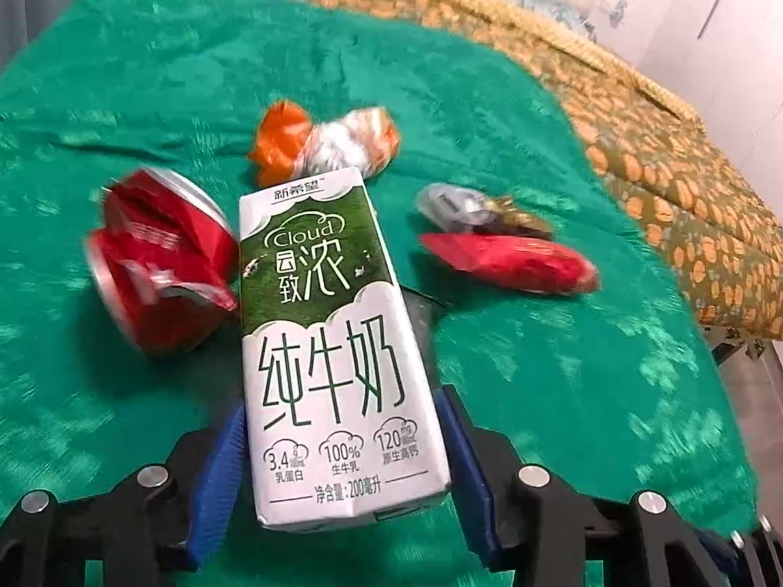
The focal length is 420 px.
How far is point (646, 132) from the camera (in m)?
0.65
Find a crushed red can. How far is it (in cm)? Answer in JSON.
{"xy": [162, 256], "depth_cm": 13.5}
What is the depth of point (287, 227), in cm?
13.6
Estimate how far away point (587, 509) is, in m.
0.06
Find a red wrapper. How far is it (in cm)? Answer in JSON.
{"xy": [511, 262], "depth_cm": 21.5}
